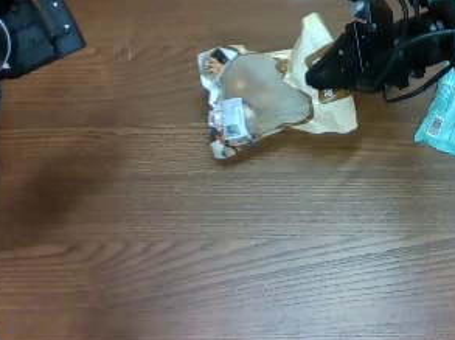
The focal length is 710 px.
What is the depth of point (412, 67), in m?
0.762
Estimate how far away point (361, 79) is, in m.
0.755
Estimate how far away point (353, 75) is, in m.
0.758
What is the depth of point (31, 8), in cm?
59.3
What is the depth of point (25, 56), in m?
0.597
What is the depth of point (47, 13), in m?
0.614
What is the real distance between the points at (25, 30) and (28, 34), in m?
0.005
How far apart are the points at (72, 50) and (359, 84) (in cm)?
29.8
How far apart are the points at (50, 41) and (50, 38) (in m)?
0.005
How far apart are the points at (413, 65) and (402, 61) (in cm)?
1.3
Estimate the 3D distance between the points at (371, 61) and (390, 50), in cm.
2.5
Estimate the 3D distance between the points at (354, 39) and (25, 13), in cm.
32.9
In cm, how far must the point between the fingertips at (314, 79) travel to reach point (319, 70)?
1.7
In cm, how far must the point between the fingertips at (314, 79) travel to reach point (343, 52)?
5.6
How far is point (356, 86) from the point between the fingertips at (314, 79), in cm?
9.7
